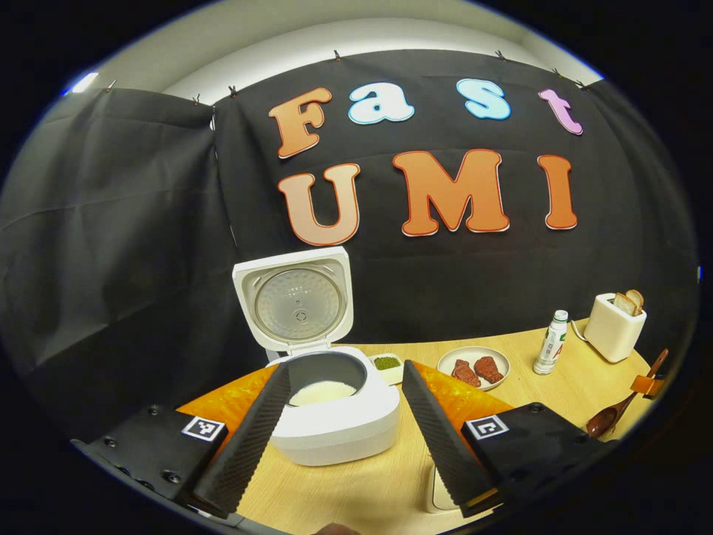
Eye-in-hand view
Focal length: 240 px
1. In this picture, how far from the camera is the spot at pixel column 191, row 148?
73 centimetres
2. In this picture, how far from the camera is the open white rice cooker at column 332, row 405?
30 centimetres
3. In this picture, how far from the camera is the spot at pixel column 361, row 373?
46 centimetres
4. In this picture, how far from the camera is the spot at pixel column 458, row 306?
74 centimetres
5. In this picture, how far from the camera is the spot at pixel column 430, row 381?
11 centimetres
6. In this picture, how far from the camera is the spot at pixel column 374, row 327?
87 centimetres
